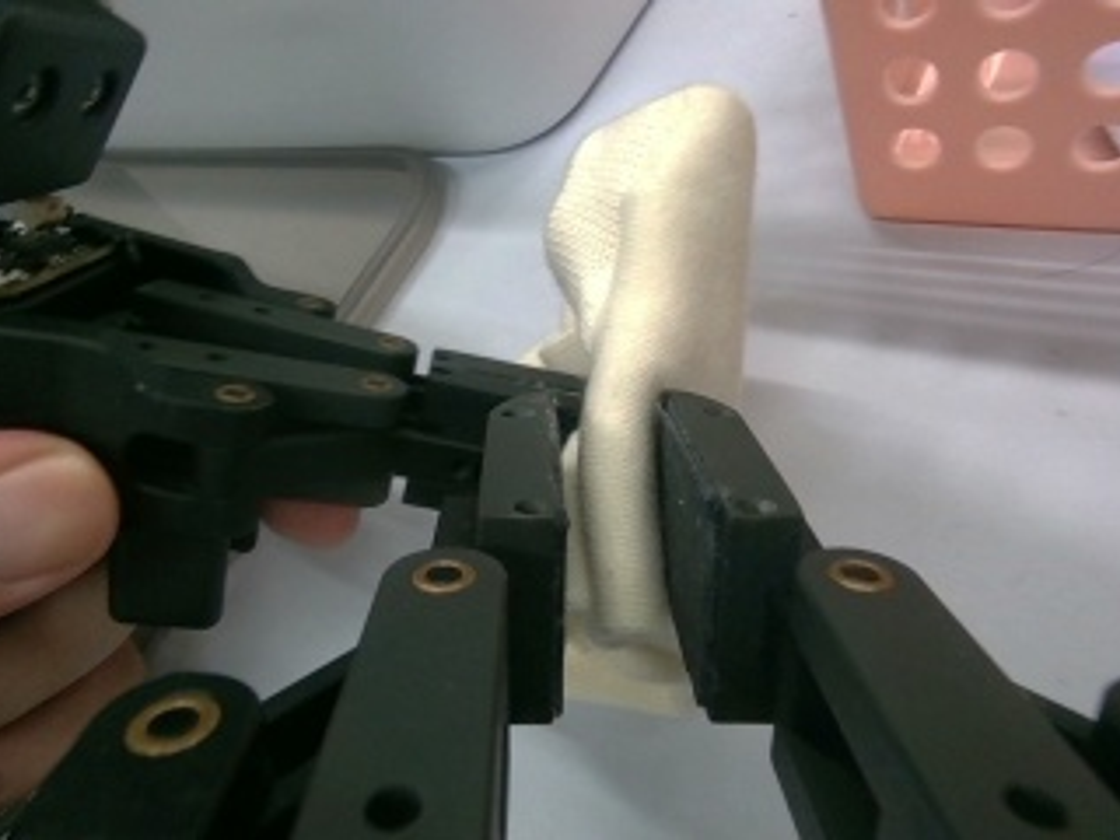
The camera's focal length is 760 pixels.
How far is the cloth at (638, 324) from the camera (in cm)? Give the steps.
Physical size ≈ 7.7 cm
Endpoints: (611, 701), (654, 104)
Size in the image = √((654 - 611)² + (701 - 104)²) = 599 px
Distance = focal length × physical size / size in the image = 760 × 7.7 / 599 = 9.8 cm
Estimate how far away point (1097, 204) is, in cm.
13.8
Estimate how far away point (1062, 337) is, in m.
0.14
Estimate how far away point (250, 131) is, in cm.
29.6
